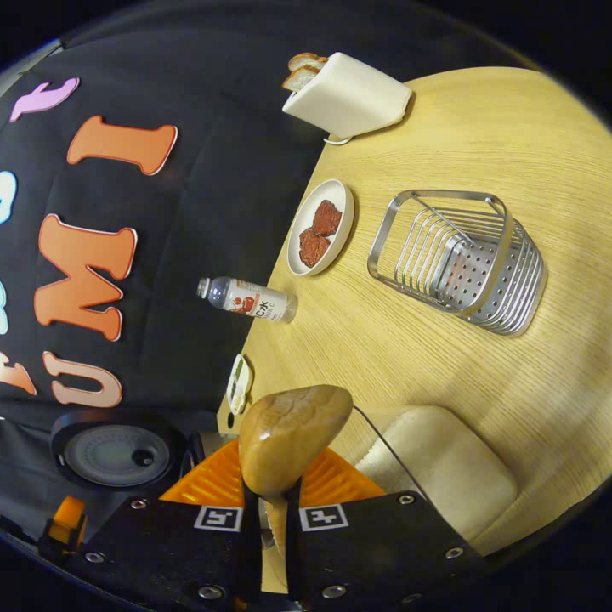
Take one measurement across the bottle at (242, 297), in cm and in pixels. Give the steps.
Physical span ≈ 18.7 cm
Opposite edges: (198, 287), (295, 310)
Span in the image = √((295 - 198)² + (310 - 287)²) = 100 px
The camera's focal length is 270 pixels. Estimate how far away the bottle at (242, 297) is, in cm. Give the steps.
Distance = focal length · physical span / span in the image = 270 · 18.7 / 100 = 50.5 cm
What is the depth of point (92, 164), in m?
0.473
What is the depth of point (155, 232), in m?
0.610
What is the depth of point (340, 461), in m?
0.102
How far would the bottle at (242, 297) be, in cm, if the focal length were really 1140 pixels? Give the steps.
Distance = focal length · physical span / span in the image = 1140 · 18.7 / 100 = 213.2 cm
